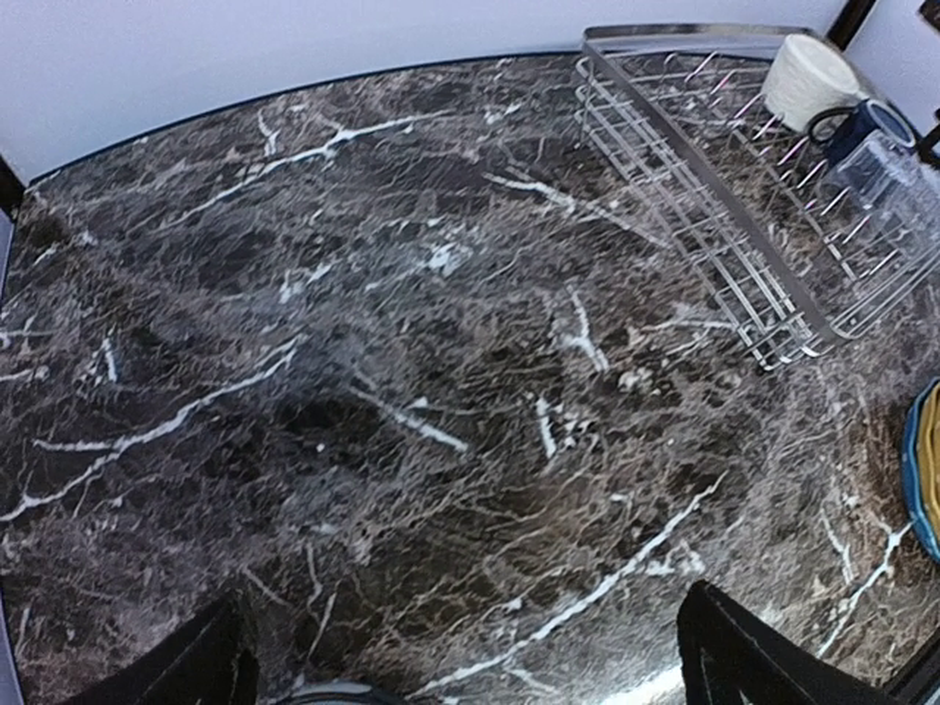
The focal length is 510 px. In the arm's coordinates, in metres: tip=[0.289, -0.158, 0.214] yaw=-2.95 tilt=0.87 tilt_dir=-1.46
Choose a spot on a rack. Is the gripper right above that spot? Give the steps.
Rack: pixel (735, 206)
Going straight down, the gripper lands at: (435, 594)
Gap right in the picture ≈ 0.179 m
Gap up in the picture ≈ 0.207 m
Picture right, in the arm's axes = (cos(yaw), sin(yaw)) = (cos(-2.95), sin(-2.95)) = (-0.982, -0.190)
Picture up, in the arm's axes = (-sin(yaw), cos(yaw)) = (0.190, -0.982)
Move = gap right * picture right + gap up * picture up = 0.179 * (-0.982, -0.190) + 0.207 * (0.190, -0.982) = (-0.136, -0.237) m
Target = tip + move = (0.289, -0.158) + (-0.136, -0.237) = (0.153, -0.395) m
Length of the move = sqrt((-0.136)^2 + (-0.237)^2) = 0.273 m
Lined up (within 0.02 m)? 0.273 >= 0.02, so no
